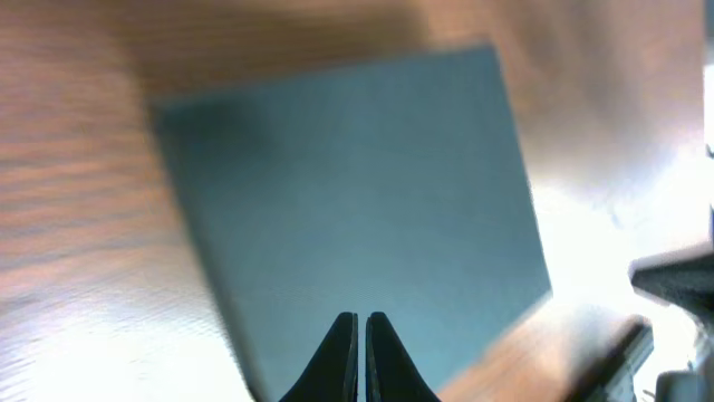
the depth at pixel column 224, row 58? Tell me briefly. Roughly 0.224 metres from the viewpoint.
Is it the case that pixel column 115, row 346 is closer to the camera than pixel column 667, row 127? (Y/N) Y
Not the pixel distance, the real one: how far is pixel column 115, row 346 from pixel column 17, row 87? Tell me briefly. 0.143 metres
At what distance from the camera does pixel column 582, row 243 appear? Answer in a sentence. I'd say 0.474 metres.
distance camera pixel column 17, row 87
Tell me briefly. Close to 0.174 metres.
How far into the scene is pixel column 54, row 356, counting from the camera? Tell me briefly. About 0.188 metres.
